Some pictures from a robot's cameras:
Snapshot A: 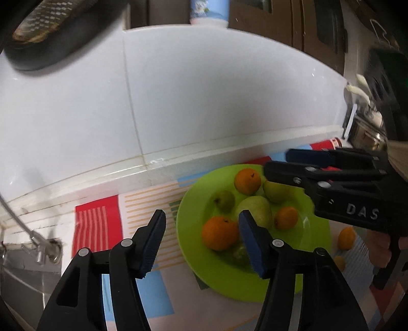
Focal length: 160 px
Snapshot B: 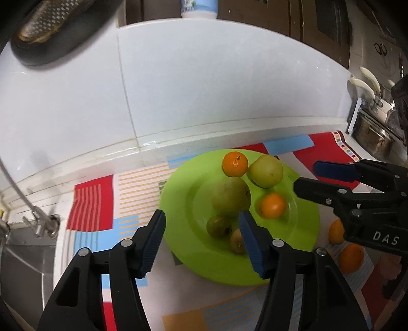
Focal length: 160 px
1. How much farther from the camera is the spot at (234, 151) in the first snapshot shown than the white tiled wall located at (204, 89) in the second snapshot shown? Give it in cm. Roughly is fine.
5
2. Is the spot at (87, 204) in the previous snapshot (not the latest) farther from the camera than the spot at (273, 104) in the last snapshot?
nope
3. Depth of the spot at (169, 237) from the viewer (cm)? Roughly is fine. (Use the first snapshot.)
19
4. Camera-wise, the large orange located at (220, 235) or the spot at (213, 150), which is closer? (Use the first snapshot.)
large orange located at (220, 235)
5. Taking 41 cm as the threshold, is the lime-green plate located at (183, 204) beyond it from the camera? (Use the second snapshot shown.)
nope
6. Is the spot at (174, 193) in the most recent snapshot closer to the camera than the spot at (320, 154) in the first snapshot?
nope
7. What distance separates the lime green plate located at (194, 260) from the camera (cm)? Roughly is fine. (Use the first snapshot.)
15
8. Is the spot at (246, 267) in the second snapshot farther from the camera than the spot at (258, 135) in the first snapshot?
nope
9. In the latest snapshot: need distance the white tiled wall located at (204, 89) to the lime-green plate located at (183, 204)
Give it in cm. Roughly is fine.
18
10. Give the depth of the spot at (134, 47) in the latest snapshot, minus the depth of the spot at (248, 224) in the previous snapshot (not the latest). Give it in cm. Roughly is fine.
5
